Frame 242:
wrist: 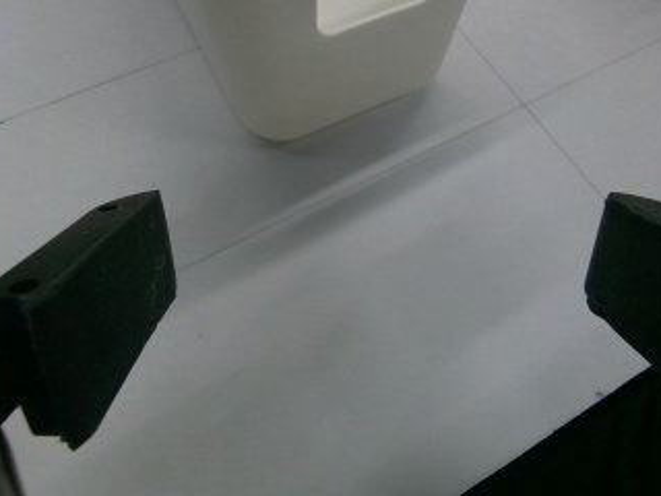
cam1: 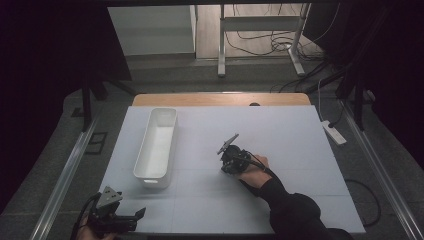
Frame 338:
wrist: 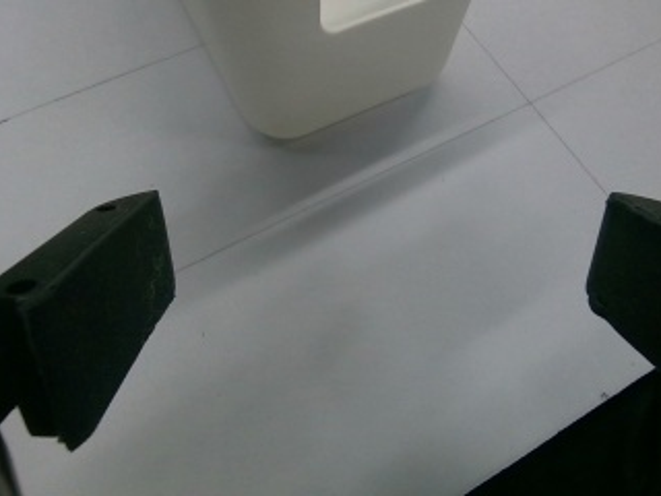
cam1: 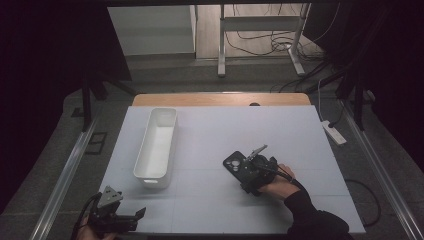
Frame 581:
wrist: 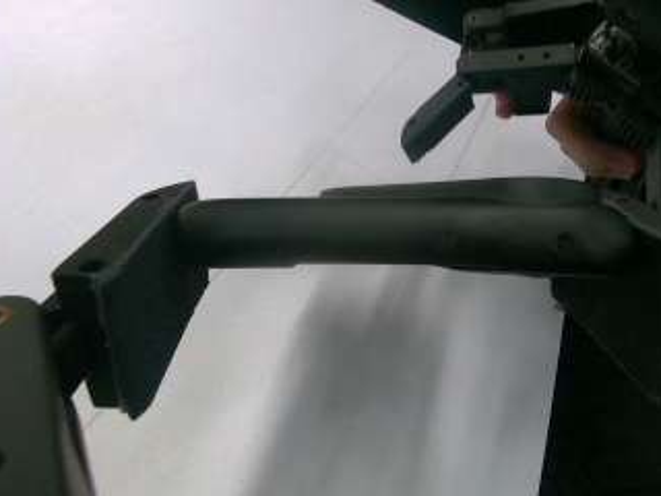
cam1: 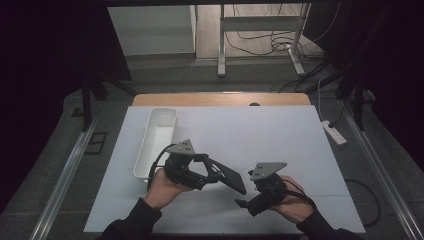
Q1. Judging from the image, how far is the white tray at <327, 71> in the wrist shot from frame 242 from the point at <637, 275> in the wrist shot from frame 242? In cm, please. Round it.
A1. It's about 11 centimeters.

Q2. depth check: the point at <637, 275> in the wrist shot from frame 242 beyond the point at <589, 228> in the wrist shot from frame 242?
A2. no

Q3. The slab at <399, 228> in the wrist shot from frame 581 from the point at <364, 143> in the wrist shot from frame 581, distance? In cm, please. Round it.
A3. Looks like 27 centimeters.

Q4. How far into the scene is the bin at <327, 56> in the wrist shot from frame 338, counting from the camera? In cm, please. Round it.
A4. Estimated at 14 centimeters.

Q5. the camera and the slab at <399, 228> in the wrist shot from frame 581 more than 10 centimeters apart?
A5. no

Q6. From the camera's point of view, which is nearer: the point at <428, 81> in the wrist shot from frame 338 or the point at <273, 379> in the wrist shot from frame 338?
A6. It looks like the point at <273, 379> in the wrist shot from frame 338 is nearer.

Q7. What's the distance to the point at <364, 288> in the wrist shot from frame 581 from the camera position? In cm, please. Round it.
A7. Around 27 centimeters.

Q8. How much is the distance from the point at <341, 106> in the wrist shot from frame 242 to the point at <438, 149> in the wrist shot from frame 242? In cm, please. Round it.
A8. 4 centimeters

